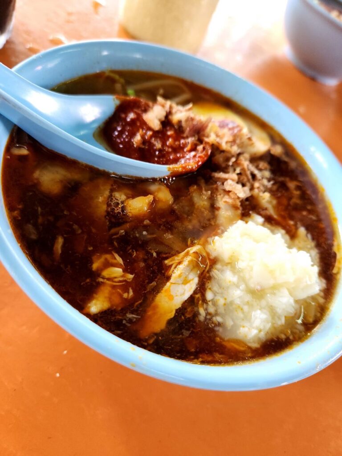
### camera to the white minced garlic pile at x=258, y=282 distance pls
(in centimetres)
About 22.8 cm.

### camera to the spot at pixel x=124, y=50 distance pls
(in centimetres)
About 27.3 cm.

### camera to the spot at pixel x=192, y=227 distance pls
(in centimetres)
About 24.7 cm.

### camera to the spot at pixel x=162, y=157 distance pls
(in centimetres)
About 25.8 cm.

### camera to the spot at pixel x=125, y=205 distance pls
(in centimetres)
About 23.8 cm.

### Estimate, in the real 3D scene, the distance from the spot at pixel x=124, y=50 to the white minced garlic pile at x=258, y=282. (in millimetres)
I get 129 mm.

